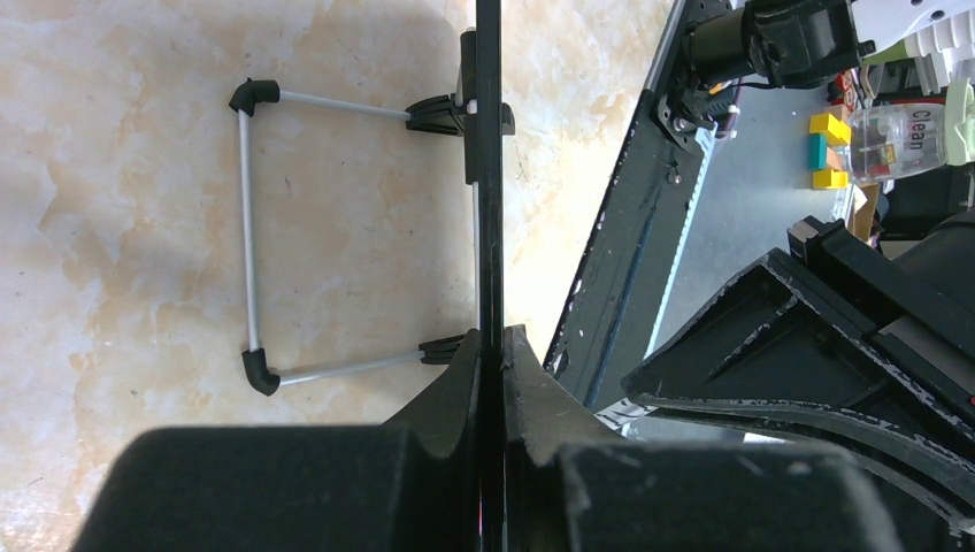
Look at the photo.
- How far am I from the thin dark strip at [488, 173], measured at the fingertips?
[A] 0.06 metres [B] 0.03 metres [C] 0.01 metres [D] 0.02 metres
- A
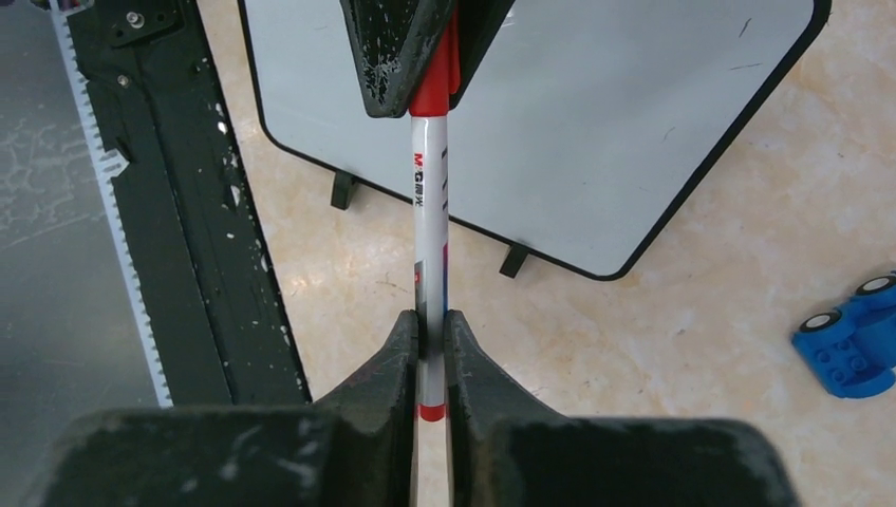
- How far am I from the thin white marker at [428, 231], measured at the fingertips?
[A] 0.03 metres [B] 0.01 metres [C] 0.02 metres
- A
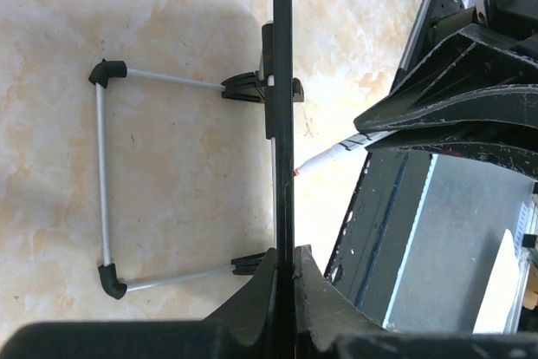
- How far am I from the thin dark strip at [282, 130], measured at the fingertips?
[A] 0.03 metres [B] 0.06 metres [C] 0.04 metres [D] 0.08 metres
- B
